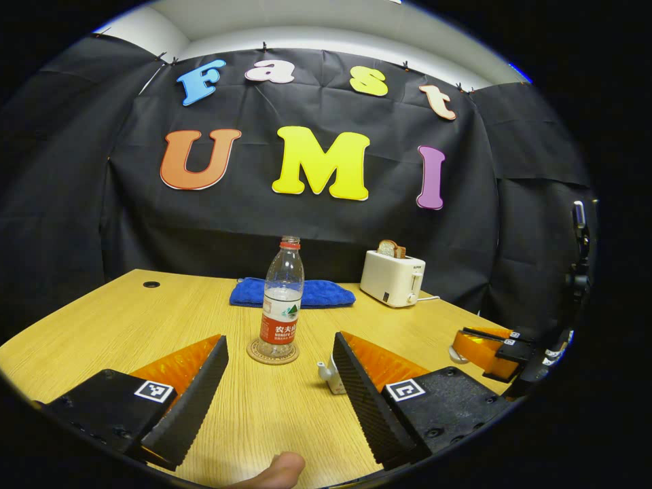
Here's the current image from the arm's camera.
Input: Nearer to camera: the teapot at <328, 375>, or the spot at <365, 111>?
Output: The teapot at <328, 375>.
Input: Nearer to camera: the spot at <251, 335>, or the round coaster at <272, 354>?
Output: The round coaster at <272, 354>.
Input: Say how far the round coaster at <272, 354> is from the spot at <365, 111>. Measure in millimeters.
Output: 976 millimeters.
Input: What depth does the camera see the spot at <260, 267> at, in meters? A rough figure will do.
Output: 0.68 meters.
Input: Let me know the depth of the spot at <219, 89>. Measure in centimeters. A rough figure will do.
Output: 60 centimeters.
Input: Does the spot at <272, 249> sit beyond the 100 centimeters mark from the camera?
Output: No.
